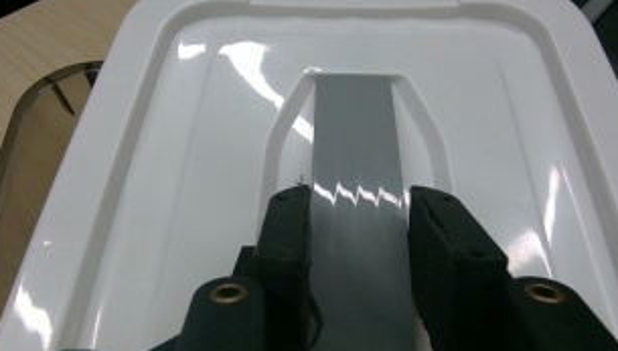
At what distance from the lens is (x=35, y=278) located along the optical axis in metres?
0.10

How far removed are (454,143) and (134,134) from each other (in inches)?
3.82

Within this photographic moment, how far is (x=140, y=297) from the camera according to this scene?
0.321ft

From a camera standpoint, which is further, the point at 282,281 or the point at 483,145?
the point at 483,145

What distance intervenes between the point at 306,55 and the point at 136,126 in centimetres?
6.5

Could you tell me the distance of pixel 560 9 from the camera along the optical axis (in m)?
0.17

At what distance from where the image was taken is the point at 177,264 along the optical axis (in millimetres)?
103

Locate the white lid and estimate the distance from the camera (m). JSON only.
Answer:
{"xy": [187, 163], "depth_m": 0.129}

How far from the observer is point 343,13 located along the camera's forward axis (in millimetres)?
172

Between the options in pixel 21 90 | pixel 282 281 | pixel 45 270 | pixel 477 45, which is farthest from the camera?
pixel 21 90

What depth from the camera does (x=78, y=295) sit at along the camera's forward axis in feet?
0.31

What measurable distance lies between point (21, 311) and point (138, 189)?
42 millimetres

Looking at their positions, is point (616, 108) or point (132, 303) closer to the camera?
point (132, 303)

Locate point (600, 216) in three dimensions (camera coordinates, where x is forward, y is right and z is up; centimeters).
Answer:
(10.6, 7.3, -1.0)

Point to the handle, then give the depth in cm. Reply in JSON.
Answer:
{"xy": [353, 132], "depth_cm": 12.2}

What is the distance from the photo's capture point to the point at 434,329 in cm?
7.9

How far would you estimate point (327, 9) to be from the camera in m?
0.17

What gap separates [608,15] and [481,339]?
2.00m

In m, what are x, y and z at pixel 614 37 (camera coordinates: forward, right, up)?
(1.546, 1.091, 0.491)
